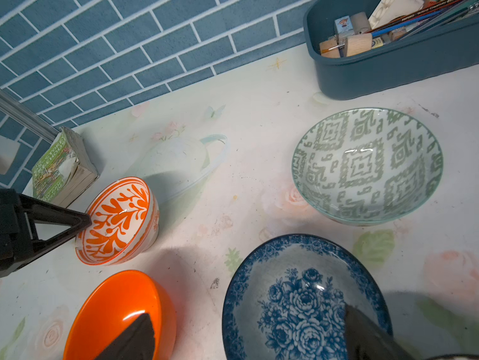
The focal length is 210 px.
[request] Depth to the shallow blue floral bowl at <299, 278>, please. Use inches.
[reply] 8.0in
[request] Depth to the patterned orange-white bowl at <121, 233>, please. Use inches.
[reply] 11.7in
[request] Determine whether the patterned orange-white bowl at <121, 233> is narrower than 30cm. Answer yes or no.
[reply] yes
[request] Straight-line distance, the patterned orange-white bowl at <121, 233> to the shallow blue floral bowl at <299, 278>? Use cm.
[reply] 24.2cm
